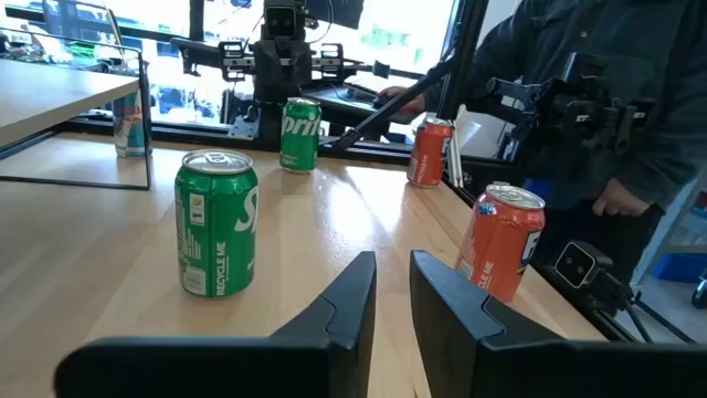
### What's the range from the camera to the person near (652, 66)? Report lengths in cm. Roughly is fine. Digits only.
65

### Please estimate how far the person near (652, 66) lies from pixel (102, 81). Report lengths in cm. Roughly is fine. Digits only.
86

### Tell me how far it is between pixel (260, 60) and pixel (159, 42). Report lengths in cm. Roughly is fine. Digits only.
310

